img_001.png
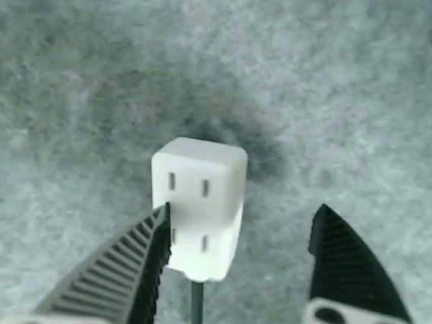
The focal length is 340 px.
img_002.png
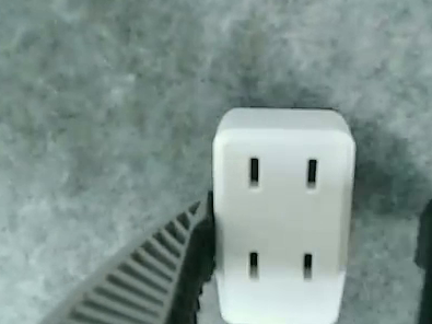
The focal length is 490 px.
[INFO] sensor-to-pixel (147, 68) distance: 120 mm
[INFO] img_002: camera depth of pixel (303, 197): 102 mm
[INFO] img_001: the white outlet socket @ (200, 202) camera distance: 113 mm
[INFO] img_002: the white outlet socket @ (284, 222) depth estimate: 105 mm
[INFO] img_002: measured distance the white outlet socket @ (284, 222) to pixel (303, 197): 7 mm
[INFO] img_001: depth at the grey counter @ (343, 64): 121 mm
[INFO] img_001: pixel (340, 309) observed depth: 76 mm
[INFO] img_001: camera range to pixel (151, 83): 120 mm
